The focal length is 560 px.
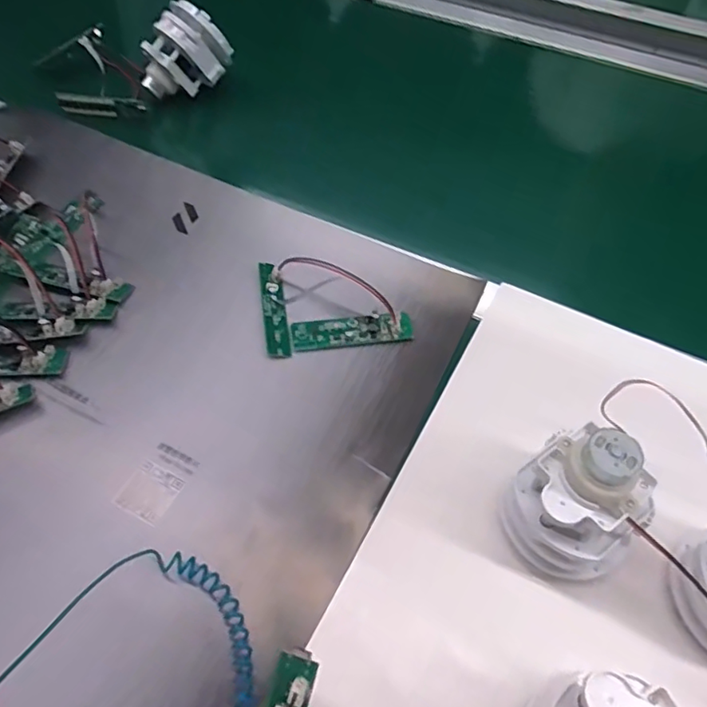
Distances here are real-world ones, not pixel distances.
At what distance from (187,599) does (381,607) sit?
0.099m

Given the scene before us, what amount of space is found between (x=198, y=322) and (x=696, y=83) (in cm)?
97.1

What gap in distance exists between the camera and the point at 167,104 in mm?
557

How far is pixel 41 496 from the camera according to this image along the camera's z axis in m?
0.316

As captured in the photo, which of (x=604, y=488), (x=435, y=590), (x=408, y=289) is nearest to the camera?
(x=604, y=488)

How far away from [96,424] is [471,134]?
50.30 inches

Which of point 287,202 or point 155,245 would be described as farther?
point 287,202

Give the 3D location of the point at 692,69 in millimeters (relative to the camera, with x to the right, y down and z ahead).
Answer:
(560, -470, 930)

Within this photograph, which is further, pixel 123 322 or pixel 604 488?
pixel 123 322

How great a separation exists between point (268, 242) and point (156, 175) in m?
0.130

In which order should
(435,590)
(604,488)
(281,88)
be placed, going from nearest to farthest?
(604,488)
(435,590)
(281,88)

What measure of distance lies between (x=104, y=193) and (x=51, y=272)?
3.84 inches

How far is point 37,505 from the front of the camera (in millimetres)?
313

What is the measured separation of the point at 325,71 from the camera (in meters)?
1.234

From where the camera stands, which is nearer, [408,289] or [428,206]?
[408,289]

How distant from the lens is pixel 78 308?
376 millimetres

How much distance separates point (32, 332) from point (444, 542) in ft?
0.942

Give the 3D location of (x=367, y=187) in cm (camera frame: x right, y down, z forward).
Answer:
(3.6, -42.4, 144.0)

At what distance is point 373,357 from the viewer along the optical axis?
38.1 centimetres

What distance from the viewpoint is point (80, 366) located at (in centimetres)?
36.4

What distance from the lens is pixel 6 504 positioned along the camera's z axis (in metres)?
0.313

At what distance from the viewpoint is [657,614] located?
0.296 metres

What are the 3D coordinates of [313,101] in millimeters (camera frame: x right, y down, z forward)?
(-91, -570, 1274)
